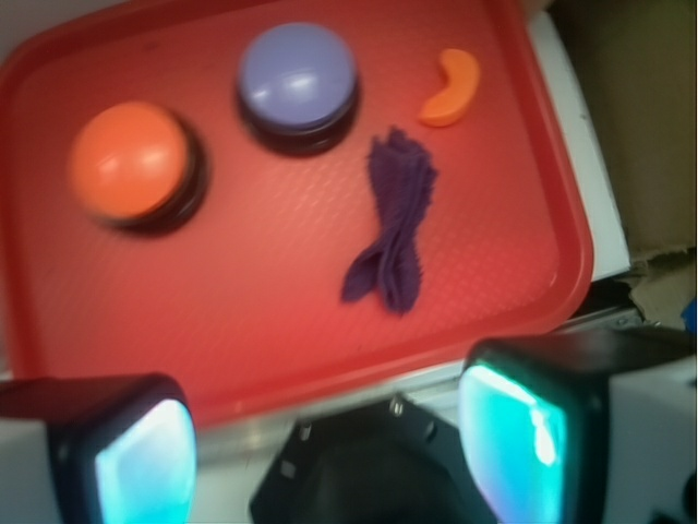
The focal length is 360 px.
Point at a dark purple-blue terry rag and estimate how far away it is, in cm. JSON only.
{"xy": [395, 224], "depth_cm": 24.5}
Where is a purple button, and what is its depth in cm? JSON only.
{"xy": [297, 80], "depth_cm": 21.7}
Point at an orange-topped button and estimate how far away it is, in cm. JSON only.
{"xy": [129, 163], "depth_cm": 21.5}
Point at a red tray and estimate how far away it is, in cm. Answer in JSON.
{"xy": [219, 340], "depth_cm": 24.5}
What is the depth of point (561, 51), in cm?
27.4
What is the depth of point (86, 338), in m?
0.241
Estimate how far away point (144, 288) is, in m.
0.245
